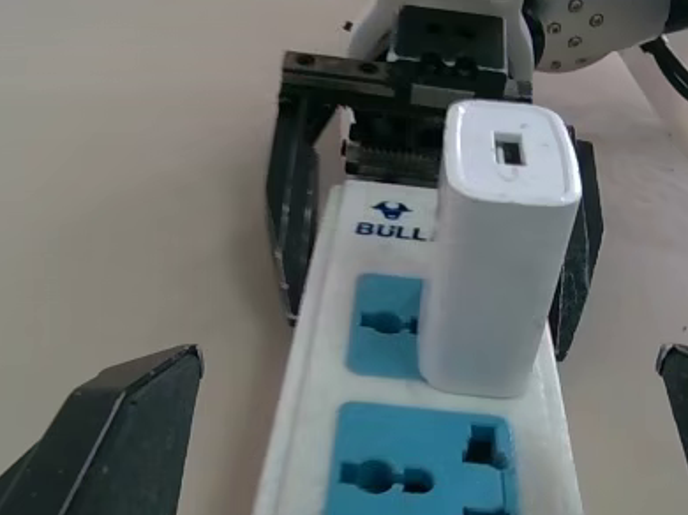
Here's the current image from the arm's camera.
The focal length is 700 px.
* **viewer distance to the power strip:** 129 millimeters
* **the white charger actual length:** 60 millimeters
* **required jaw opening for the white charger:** 24 millimeters
